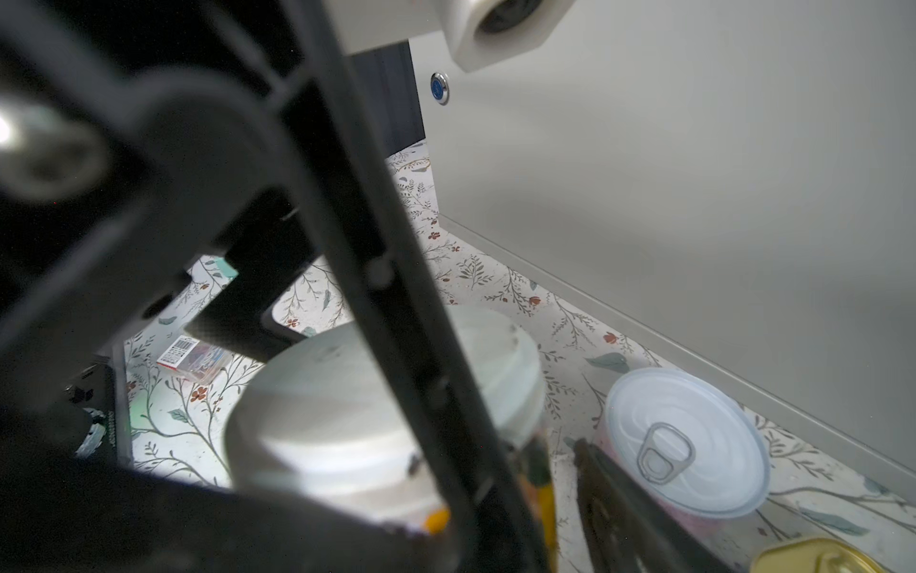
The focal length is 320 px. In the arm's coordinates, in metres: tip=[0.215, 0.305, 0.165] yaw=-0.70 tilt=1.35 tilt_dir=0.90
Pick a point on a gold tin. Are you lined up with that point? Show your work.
Gold tin: pixel (809, 556)
Where the gripper would land if it went straight down: below the image
Gap right in the image ≈ 0.154 m
Gap up in the image ≈ -0.005 m (as if seen from straight overhead; perspective puts the point's pixel above the landing spot)
Image right, in the arm's axes = (cos(yaw), sin(yaw)) = (cos(-0.70), sin(-0.70)) = (0.765, -0.644)
Image up, in the arm's axes = (-sin(yaw), cos(yaw)) = (0.644, 0.765)
Move = gap right * image right + gap up * image up = 0.154 * (0.765, -0.644) + (-0.005) * (0.644, 0.765) = (0.115, -0.103) m
Goal = tip + move = (0.215, 0.305) + (0.115, -0.103) = (0.330, 0.202) m
Distance to move = sqrt(0.115^2 + (-0.103)^2) = 0.154 m
Lined up (within 0.02 m)? 0.154 >= 0.02, so no
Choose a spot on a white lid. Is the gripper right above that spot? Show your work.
White lid: pixel (720, 488)
Where the gripper would land if it went straight down: below the image
Gap right in the image ≈ 0.126 m
Gap up in the image ≈ 0.018 m
Image right, in the arm's axes = (cos(yaw), sin(yaw)) = (cos(-0.70), sin(-0.70)) = (0.765, -0.644)
Image up, in the arm's axes = (-sin(yaw), cos(yaw)) = (0.644, 0.765)
Move = gap right * image right + gap up * image up = 0.126 * (0.765, -0.644) + 0.018 * (0.644, 0.765) = (0.108, -0.067) m
Goal = tip + move = (0.215, 0.305) + (0.108, -0.067) = (0.323, 0.238) m
Distance to move = sqrt(0.108^2 + (-0.067)^2) = 0.127 m
Lined up (within 0.02 m)? 0.127 >= 0.02, so no
